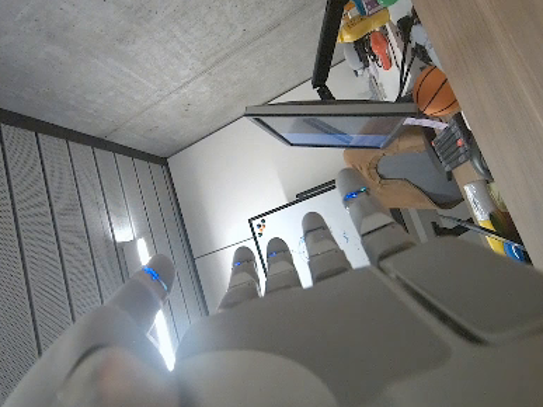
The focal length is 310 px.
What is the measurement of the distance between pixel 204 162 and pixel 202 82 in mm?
819

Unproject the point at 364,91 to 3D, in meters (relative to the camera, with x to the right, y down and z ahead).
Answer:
(0.605, -0.709, 2.363)

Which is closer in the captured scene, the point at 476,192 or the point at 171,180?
the point at 476,192

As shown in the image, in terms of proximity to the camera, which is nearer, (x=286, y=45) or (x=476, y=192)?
(x=476, y=192)

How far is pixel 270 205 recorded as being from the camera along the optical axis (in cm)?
243.0

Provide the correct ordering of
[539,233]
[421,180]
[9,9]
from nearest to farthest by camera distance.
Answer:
[539,233] → [9,9] → [421,180]

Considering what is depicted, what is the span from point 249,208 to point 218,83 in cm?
90.8

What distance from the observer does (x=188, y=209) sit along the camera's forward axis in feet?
8.431

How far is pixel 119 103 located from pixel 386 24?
1.351 meters

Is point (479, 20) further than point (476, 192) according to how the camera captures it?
No

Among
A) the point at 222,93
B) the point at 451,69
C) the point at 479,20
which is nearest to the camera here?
the point at 479,20

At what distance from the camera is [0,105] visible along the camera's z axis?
50.43 inches

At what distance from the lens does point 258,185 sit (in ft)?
8.073

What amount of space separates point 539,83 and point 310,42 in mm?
1819

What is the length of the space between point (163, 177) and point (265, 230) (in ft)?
3.289

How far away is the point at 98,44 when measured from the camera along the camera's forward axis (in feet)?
4.092

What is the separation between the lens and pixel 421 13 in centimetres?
54.9

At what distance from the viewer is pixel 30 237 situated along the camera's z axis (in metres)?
1.243

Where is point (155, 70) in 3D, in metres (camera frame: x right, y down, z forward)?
(-0.620, -0.647, 1.567)

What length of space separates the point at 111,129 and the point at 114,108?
0.735 feet

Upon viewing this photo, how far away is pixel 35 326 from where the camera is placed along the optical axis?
1.143 meters

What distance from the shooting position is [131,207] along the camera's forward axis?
198.4 cm

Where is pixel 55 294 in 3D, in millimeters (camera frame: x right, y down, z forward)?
(-1011, 392, 1275)
